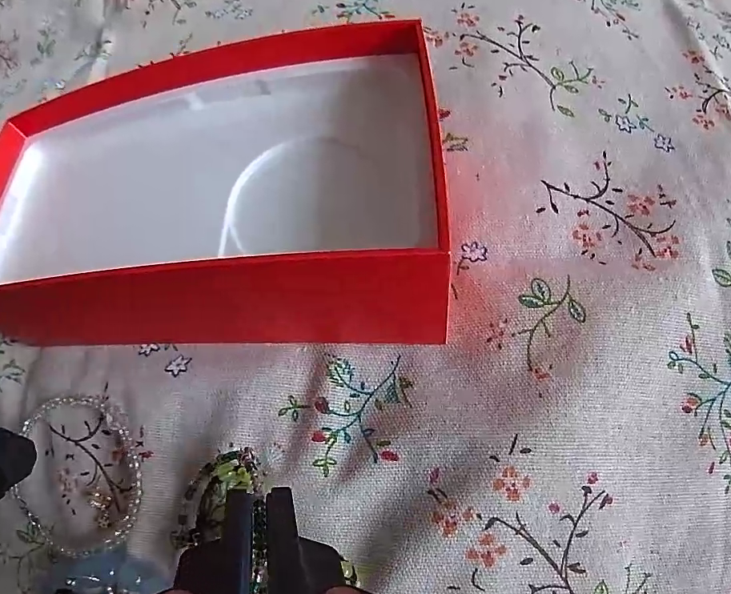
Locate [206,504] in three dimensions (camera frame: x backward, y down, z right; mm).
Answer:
(-146, 69, -52)

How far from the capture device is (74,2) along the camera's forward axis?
0.908ft

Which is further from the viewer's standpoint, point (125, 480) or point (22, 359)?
point (22, 359)

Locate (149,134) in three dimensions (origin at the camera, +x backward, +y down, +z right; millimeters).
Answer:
(-174, -67, -81)

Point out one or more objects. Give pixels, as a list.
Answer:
- green bracelet (224, 483)

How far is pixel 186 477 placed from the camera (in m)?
0.151

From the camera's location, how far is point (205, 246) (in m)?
0.150

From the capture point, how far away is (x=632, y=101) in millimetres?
185

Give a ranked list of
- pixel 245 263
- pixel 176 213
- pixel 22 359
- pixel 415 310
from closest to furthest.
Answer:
pixel 245 263 < pixel 415 310 < pixel 176 213 < pixel 22 359

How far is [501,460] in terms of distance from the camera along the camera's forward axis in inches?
5.36

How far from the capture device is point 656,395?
0.447ft

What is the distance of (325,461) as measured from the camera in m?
0.147

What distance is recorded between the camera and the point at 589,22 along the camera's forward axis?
0.203 m

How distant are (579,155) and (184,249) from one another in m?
0.153

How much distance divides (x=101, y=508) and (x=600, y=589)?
17.6cm

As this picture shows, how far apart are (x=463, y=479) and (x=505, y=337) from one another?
0.047 metres

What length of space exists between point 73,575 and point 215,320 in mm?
116
